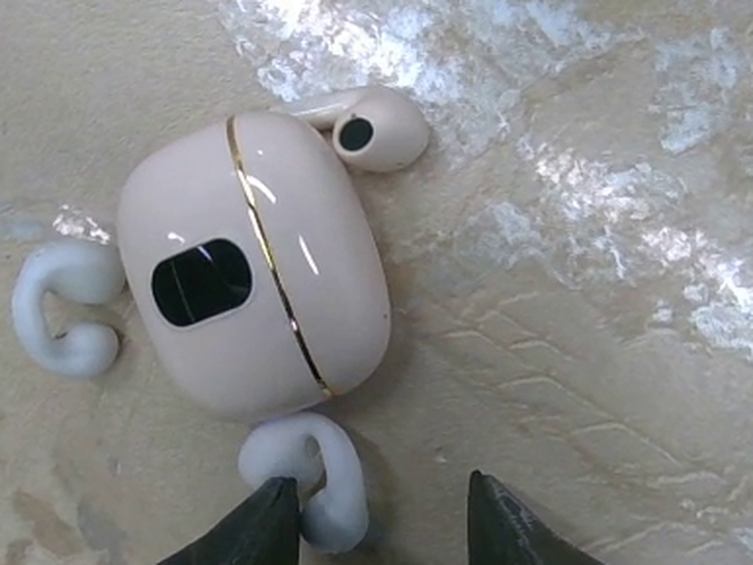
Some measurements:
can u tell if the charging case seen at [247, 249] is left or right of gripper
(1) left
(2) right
1

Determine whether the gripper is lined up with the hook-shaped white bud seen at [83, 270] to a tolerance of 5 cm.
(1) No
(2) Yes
1

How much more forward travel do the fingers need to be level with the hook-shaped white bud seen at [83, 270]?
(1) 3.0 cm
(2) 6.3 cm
1

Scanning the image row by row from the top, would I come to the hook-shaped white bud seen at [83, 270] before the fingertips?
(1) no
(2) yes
2

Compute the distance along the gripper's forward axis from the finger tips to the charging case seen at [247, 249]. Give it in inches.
0.8 in.

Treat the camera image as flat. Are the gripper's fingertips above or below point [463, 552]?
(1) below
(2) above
2

